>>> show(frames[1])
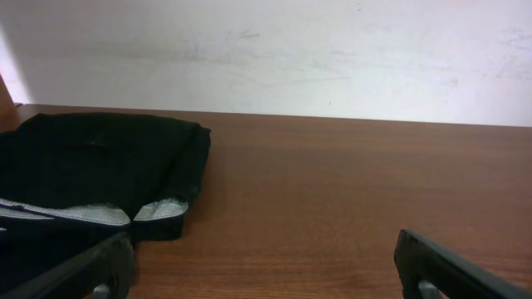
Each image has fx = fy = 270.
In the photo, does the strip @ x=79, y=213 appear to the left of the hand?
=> yes
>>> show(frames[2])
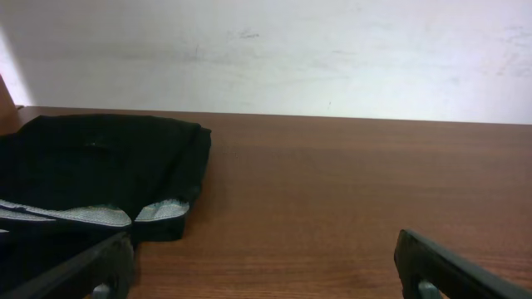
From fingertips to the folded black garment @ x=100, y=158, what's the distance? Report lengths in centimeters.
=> 30.2 centimeters
